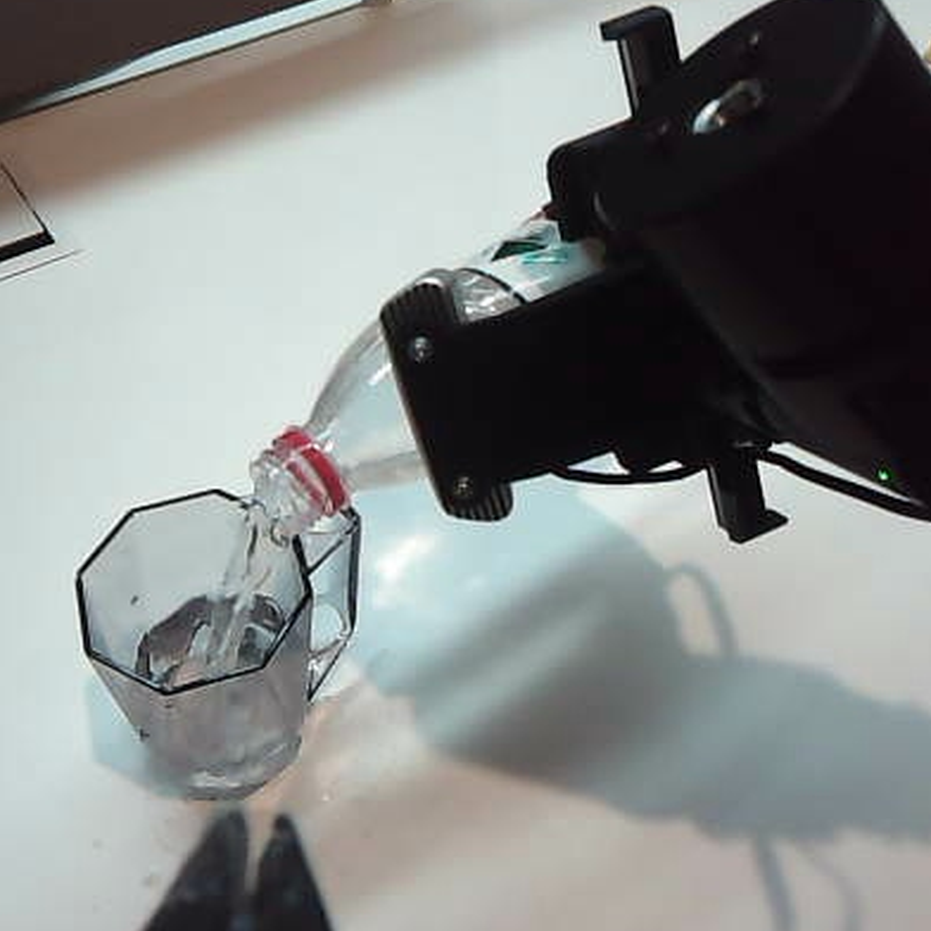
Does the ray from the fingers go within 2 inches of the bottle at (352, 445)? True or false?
False.
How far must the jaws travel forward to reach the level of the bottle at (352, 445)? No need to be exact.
9 inches.
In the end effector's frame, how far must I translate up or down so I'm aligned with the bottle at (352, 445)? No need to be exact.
4 inches down.
